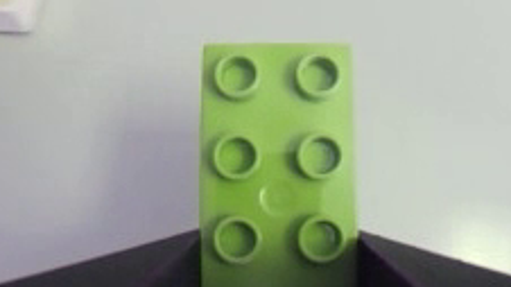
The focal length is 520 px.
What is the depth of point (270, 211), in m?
0.100
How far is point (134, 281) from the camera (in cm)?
6.9
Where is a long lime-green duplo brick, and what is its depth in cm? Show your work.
Location: (279, 190)
Opposite edges: (200, 197), (356, 197)
Span in pixels = 356 − 200 = 156 px
Physical span ≈ 3.1 cm
Distance = focal length × physical span / span in pixels = 520 × 3.1 / 156 = 10.3 cm
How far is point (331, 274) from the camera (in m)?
0.099
